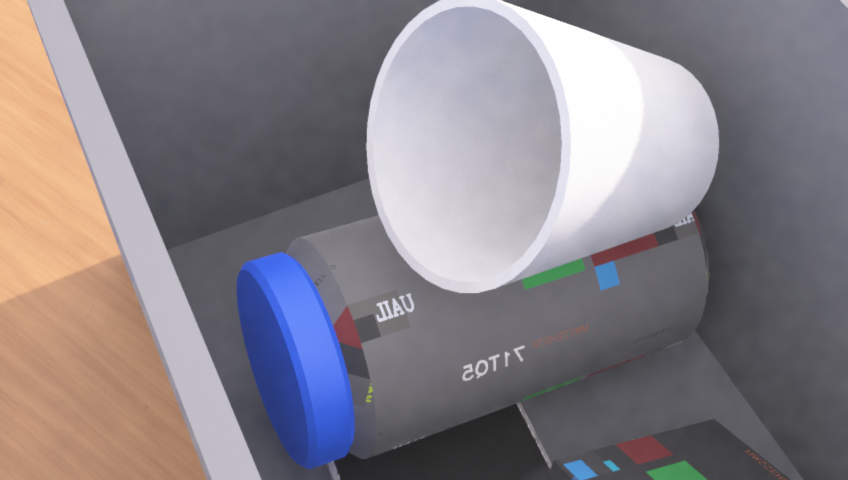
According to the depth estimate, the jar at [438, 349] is 32 centimeters from the camera.
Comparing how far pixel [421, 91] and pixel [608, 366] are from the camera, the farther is pixel [608, 366].
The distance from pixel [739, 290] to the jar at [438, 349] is 12 centimeters.
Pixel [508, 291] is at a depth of 33 centimeters.
